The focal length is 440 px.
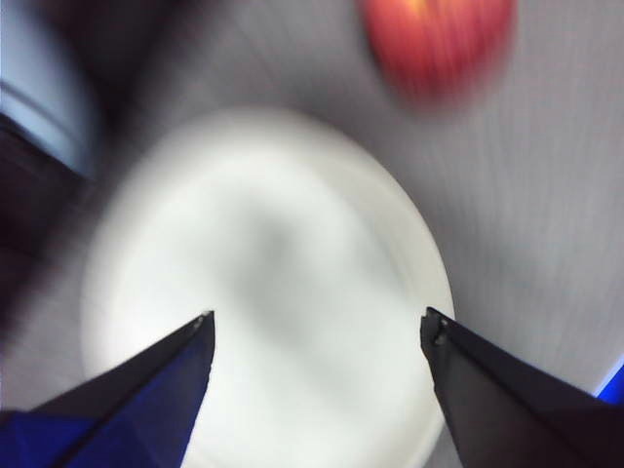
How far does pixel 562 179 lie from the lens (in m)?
0.231

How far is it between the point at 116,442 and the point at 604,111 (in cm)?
25.6

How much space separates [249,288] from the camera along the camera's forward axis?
27.1 cm

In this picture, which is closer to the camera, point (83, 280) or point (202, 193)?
point (202, 193)

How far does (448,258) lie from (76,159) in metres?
0.255

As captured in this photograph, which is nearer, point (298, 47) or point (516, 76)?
point (516, 76)

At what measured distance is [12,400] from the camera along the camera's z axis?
324 mm

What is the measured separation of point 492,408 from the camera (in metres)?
0.091

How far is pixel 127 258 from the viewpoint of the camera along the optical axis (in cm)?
31.2

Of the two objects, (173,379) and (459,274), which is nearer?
(173,379)

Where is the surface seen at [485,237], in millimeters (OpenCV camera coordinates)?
(89, 1, 238)

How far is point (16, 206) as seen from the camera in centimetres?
32.8

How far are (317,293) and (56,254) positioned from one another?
0.192 m

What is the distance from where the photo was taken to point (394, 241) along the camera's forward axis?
24.4 cm

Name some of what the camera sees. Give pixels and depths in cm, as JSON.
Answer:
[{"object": "plate", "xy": [263, 293], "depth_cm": 26.7}, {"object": "apple", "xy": [439, 38], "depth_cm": 19.9}]

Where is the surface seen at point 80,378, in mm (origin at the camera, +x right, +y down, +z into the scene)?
(-166, 100, 309)

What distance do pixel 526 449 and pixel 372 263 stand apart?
170 mm

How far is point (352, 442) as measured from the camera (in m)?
0.237
